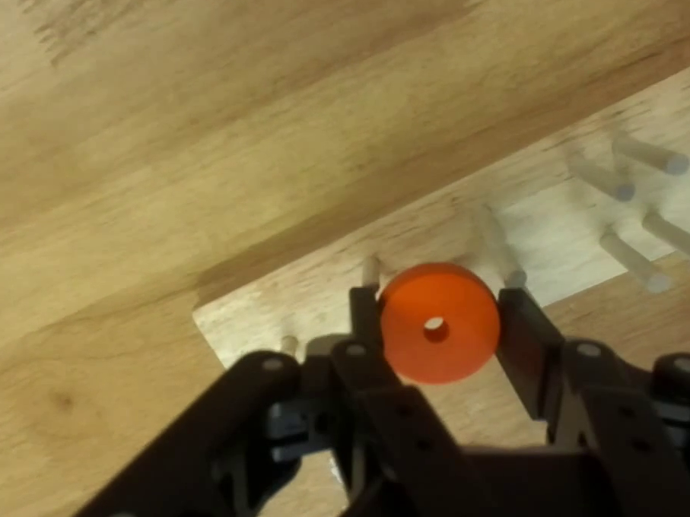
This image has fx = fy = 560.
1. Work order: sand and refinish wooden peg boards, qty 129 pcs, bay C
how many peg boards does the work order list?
129 pcs
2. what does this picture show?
A black gripper holds an orange disc with a center hole above a pale wooden board with upright pegs, on a wooden surface.
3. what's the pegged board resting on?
The pegged board is resting on a wooden surface.
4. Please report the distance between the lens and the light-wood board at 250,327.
I'd estimate 20.9cm.
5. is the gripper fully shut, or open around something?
open around something
